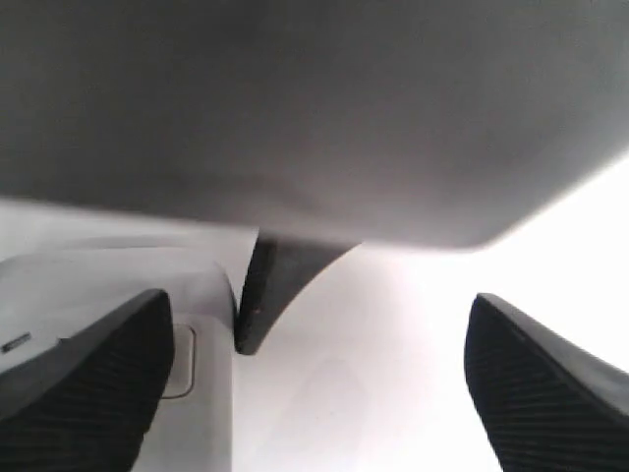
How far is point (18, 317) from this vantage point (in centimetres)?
13.4

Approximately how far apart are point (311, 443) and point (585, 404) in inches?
3.98

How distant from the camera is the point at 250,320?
13.6 cm

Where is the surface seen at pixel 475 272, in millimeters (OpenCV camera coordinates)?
(60, 22, 182)

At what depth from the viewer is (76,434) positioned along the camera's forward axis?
76 mm

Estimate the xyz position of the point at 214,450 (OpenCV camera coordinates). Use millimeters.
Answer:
(-26, 62, 128)

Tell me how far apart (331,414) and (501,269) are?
0.083 metres

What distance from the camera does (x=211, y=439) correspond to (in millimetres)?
129

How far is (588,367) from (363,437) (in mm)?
92

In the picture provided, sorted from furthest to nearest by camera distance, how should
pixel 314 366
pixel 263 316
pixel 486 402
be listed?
pixel 314 366, pixel 263 316, pixel 486 402

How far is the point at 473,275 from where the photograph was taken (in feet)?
0.596

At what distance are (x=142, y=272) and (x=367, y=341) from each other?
0.078 m

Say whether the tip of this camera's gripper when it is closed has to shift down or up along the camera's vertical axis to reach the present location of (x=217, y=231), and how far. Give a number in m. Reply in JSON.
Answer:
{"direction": "up", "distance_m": 0.028}

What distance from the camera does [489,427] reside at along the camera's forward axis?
10.7 cm

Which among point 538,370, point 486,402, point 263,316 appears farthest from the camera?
point 263,316

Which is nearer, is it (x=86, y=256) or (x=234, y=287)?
(x=86, y=256)

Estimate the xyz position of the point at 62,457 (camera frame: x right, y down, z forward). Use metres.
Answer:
(-0.037, 0.036, 0.072)

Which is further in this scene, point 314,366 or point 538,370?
point 314,366

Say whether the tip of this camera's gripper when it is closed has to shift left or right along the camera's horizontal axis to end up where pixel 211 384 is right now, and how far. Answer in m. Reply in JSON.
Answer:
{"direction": "left", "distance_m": 0.030}

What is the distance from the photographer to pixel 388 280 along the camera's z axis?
0.177 m

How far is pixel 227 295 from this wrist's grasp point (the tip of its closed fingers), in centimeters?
3.9

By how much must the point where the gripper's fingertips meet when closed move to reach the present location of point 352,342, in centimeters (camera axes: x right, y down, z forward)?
(1.2, 1.0, 4.7)

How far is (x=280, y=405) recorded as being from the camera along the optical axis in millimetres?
157

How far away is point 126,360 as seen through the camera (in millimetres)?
95

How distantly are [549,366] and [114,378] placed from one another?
7.7 cm

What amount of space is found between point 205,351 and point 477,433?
0.307 feet

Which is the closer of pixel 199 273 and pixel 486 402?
pixel 486 402
